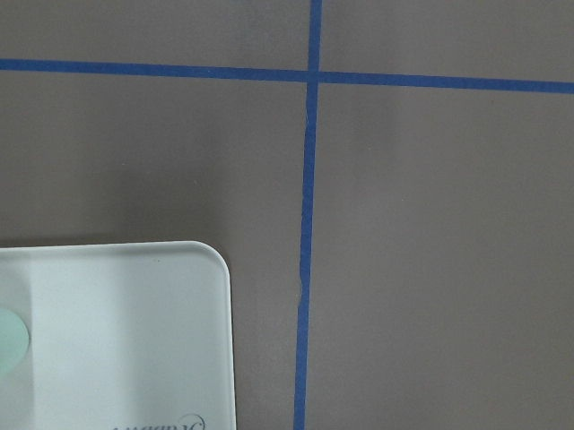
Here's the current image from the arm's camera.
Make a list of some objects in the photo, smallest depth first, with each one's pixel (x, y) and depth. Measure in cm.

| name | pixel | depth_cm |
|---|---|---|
| light green round object | [14, 337] | 37.5 |
| white plastic tray | [125, 336] | 37.9 |

